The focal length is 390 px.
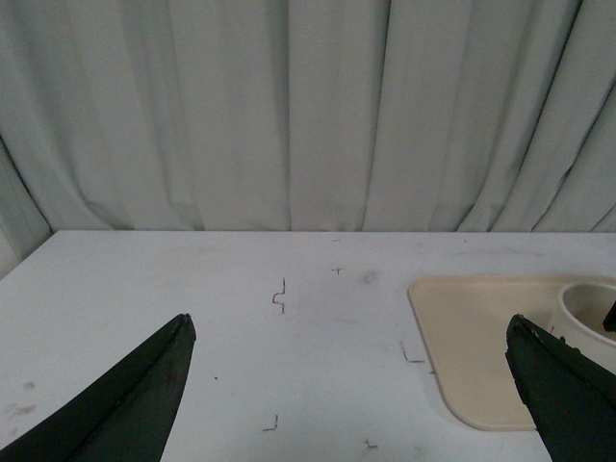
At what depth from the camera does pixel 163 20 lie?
0.442m

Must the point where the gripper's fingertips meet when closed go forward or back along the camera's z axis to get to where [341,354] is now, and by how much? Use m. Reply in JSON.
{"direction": "forward", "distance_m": 0.311}

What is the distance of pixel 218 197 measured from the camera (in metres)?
0.578

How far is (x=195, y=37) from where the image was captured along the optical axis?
440 millimetres

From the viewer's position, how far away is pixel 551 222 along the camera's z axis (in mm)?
627

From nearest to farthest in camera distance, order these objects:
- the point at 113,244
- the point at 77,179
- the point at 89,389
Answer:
1. the point at 89,389
2. the point at 77,179
3. the point at 113,244

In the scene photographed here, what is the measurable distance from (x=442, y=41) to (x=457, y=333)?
33.9 centimetres

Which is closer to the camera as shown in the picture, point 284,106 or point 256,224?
point 284,106

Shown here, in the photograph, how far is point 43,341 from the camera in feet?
1.402

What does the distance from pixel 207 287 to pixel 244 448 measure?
23.4cm

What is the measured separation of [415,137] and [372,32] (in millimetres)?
145

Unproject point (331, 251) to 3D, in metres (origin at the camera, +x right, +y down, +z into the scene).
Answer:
(0.037, 0.023, 0.587)

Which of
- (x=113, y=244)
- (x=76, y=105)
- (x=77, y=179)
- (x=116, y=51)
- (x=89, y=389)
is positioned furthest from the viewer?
(x=113, y=244)

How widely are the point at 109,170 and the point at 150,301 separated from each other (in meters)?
0.209

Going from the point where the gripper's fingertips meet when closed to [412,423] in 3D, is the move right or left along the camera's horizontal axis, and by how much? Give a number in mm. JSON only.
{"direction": "right", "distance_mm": 86}

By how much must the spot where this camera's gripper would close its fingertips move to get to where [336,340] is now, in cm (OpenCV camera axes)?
(2.3, 9.5, 32.9)

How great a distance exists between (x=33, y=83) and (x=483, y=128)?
1.925ft

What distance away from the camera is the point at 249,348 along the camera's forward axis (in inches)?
16.51

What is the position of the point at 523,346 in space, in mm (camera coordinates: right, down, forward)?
(53, 27, 93)

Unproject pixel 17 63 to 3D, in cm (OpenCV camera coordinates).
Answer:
(-34.8, -20.8, 45.7)

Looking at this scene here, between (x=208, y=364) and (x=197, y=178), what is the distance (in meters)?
0.271

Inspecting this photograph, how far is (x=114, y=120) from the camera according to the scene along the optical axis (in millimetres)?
495

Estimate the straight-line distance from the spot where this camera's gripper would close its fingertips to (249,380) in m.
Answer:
0.314

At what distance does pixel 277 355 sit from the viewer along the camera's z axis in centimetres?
41.1

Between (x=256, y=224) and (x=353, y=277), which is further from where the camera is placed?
(x=256, y=224)

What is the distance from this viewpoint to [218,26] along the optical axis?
436 mm

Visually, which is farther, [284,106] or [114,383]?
[284,106]
